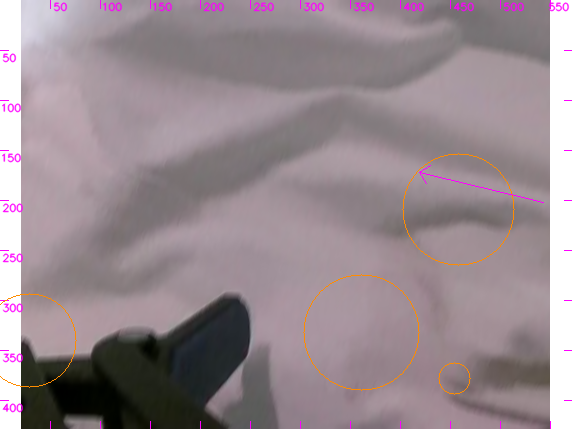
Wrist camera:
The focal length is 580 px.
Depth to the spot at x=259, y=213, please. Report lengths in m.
0.218
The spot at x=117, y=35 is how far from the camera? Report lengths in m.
0.260
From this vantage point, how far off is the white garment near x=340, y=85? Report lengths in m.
0.239
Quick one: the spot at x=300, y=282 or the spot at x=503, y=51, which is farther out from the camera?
spot at x=503, y=51
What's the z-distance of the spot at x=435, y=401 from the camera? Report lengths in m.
0.184
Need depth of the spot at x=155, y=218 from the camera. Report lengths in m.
0.221
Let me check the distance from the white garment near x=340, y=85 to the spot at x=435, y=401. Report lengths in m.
0.131
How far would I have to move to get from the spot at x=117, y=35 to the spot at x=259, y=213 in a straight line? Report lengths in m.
0.115
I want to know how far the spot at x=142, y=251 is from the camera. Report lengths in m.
0.216
